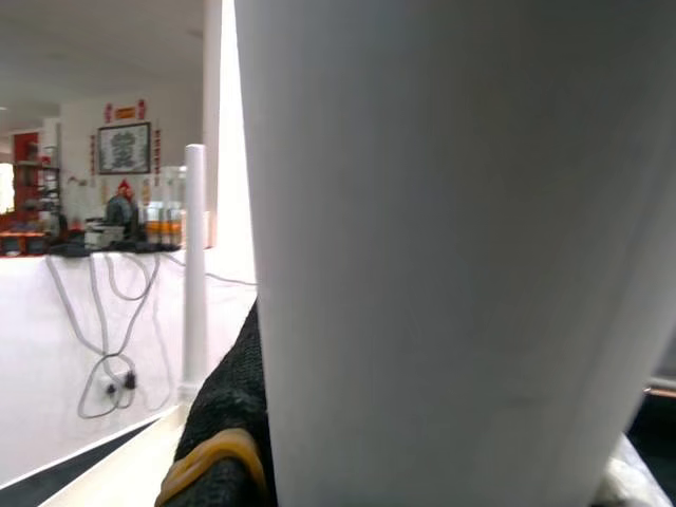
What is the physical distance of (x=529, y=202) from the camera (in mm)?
49

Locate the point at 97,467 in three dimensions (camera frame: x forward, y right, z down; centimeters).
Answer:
(48.7, -27.5, 25.4)

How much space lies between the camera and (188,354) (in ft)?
2.062

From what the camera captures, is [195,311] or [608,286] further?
[195,311]

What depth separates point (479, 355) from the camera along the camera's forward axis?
0.055m

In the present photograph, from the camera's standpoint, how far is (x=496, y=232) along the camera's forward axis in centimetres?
5.0

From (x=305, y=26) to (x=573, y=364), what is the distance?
0.177 feet

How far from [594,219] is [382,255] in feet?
0.082

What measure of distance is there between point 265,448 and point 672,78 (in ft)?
0.242

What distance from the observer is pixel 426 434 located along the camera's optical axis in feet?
0.196

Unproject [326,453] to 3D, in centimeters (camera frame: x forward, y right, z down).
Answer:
(6.4, -0.2, 3.1)

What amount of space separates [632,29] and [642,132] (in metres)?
0.011

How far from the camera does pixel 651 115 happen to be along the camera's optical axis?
47 mm

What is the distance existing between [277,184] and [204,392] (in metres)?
0.042

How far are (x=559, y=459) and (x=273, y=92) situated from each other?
6.4 cm

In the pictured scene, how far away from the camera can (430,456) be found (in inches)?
2.40

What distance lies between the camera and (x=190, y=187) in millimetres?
606

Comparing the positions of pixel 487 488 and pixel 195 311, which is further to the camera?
pixel 195 311

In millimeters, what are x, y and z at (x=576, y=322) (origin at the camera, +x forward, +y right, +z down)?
(53, 30, 10)

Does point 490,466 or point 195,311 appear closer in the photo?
point 490,466

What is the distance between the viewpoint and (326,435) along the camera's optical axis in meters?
0.063
